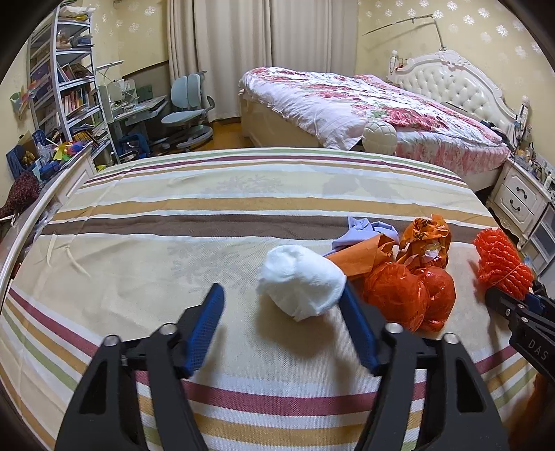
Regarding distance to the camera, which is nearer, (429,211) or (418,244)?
(418,244)

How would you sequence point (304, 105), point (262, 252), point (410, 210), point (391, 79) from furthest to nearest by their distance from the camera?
point (391, 79) → point (304, 105) → point (410, 210) → point (262, 252)

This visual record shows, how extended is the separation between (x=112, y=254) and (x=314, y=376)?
209mm

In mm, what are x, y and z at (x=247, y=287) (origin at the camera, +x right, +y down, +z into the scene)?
(-23, 38, 147)

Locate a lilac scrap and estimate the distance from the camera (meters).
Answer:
(367, 229), 0.159 meters

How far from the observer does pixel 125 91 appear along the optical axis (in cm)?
137.2

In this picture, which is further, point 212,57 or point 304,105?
point 212,57

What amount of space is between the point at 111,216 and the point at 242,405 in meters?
0.258

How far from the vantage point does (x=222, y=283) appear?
0.488ft

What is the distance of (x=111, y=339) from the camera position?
59mm

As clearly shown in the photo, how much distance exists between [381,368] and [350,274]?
0.071 metres

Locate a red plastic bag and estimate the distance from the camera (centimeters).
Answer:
[409, 298], 9.2 centimeters

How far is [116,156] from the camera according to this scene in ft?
4.056

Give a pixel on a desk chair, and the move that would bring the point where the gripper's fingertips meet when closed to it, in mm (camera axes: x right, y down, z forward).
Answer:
(187, 104), offset (-994, -1410, 1679)

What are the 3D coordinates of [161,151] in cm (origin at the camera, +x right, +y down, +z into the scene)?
(-124.2, -86.4, 186.3)

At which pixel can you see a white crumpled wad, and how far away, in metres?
(299, 284), 0.104 metres

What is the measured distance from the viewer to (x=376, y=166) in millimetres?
277

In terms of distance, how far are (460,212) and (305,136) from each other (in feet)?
1.778

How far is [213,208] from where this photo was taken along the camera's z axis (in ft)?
0.691

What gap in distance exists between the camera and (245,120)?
1831 millimetres

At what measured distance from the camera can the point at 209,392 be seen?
0.093 metres

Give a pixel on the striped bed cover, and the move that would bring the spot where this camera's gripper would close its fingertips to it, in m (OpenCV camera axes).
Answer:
(208,215), offset (-0.072, -0.053, 0.073)
